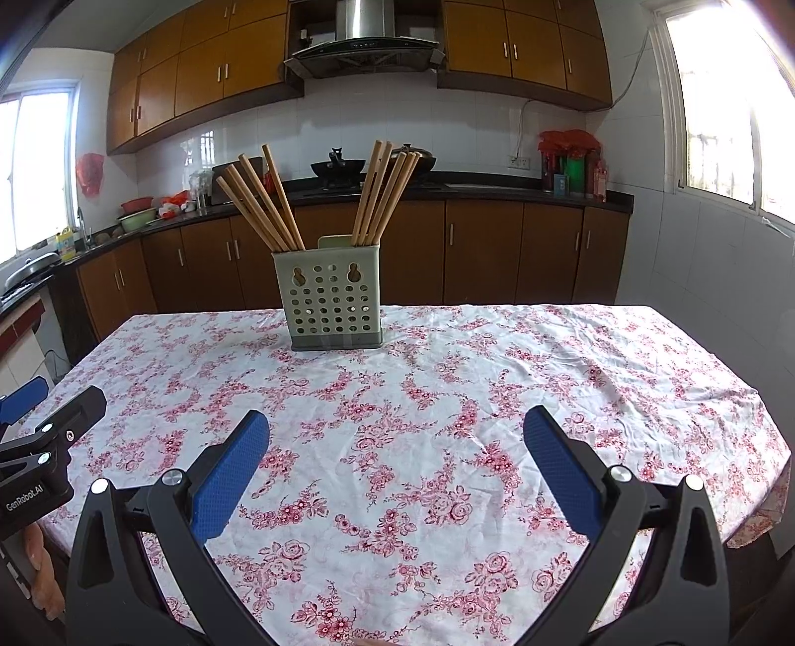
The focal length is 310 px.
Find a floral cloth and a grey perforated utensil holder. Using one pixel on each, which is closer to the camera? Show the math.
Floral cloth: pixel (398, 510), depth ≈ 20.5 cm
Grey perforated utensil holder: pixel (329, 283), depth ≈ 36.8 cm
Comparison: 20.5 < 36.8
Closer: floral cloth
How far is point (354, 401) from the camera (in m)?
0.319
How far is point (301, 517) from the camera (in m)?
0.195
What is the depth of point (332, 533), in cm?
18.5
